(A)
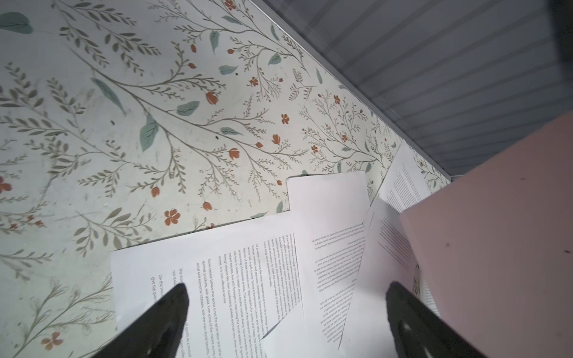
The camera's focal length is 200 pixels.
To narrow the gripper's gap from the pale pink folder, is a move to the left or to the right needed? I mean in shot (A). Right.
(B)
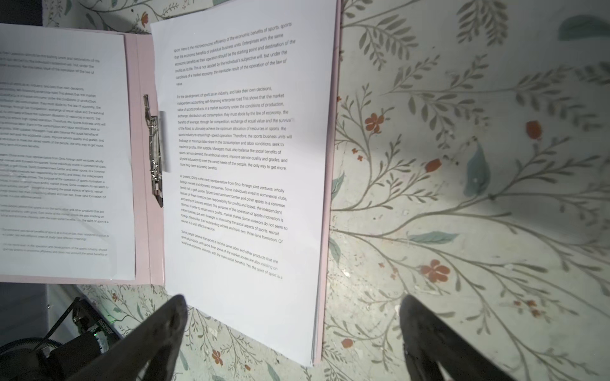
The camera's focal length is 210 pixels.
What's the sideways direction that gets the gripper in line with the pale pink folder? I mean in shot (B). Left.
